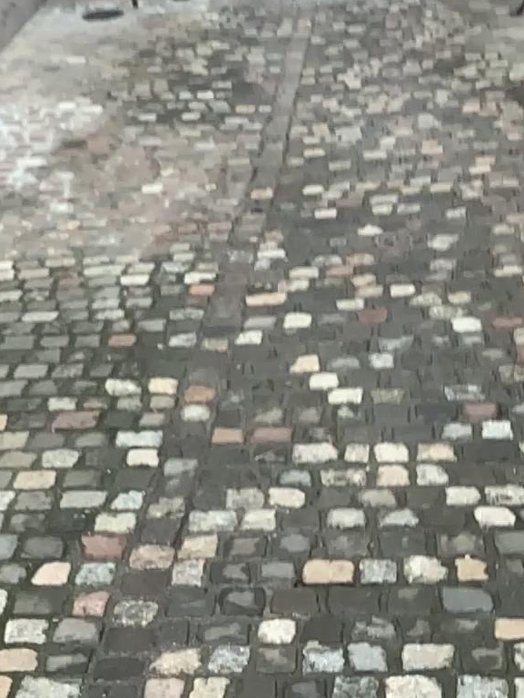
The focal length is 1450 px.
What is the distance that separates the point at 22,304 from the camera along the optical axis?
4396 millimetres

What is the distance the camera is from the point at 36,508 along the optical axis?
3.22 metres

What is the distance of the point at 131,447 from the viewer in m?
3.48

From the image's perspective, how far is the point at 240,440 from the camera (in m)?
3.48

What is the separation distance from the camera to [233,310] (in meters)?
4.26

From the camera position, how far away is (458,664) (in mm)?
2601

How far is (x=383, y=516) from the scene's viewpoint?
3.13 m
